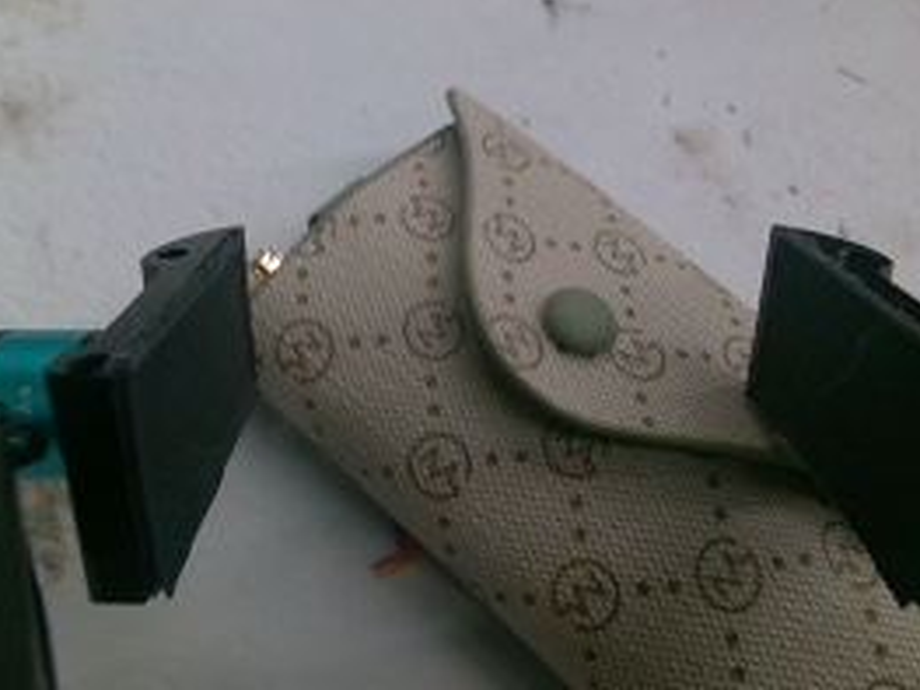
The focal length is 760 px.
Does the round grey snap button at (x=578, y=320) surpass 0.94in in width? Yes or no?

No.

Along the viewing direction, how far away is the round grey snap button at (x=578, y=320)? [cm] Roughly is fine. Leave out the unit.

10

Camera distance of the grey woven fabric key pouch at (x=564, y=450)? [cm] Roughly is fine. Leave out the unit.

10

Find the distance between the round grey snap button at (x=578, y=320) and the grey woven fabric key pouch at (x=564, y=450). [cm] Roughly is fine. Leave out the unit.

2

